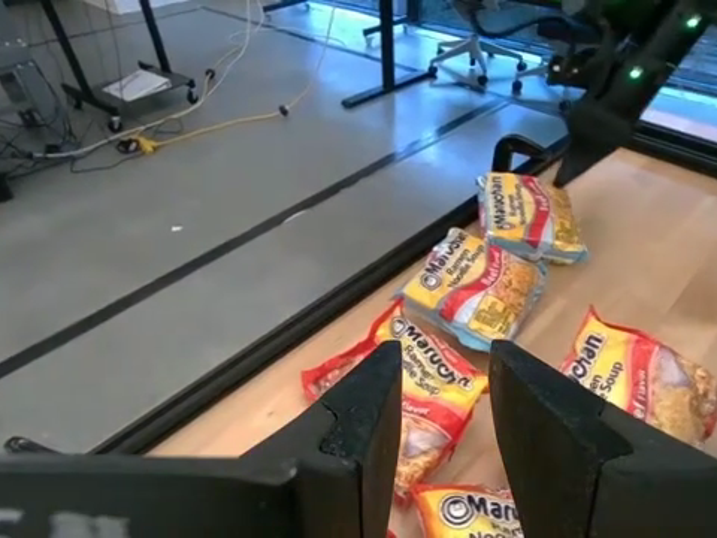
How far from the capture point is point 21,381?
1.561 m

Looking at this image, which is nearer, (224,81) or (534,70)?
(534,70)

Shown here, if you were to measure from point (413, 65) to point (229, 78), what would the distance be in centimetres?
127.6

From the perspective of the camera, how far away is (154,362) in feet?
5.165

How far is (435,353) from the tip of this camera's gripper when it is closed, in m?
0.289

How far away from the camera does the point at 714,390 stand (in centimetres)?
32.9

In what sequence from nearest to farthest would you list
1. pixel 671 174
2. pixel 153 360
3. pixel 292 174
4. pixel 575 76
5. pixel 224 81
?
pixel 575 76
pixel 671 174
pixel 153 360
pixel 292 174
pixel 224 81

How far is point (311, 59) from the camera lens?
3635 millimetres

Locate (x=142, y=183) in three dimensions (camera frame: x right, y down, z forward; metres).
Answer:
(-1.033, -0.414, 2.420)

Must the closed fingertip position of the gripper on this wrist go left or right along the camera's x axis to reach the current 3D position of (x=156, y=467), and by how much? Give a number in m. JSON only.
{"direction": "left", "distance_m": 0.034}

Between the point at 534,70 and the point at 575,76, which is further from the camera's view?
the point at 534,70

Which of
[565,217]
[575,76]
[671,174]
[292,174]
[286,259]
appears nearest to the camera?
[575,76]

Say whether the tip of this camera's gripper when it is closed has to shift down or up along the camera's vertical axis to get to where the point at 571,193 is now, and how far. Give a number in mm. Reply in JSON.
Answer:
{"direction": "up", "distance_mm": 123}

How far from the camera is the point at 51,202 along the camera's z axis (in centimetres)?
234.1

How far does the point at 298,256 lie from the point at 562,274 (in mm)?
1478

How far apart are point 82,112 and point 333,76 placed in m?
1.564

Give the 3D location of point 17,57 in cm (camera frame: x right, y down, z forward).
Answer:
(-166.2, -103.5, 250.5)

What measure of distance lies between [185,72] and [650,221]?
3.572m

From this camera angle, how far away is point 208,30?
4256mm

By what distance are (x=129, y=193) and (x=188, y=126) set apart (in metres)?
0.696

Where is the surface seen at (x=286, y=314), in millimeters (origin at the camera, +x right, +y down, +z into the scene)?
(-243, 156, 1681)

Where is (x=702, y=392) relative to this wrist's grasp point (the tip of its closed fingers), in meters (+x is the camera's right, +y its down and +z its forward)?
(0.234, 0.071, 0.223)

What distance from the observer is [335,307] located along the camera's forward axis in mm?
485

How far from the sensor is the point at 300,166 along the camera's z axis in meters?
2.455

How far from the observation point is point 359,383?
0.266ft

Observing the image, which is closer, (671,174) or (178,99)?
(671,174)

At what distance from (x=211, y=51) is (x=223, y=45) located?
0.166 metres
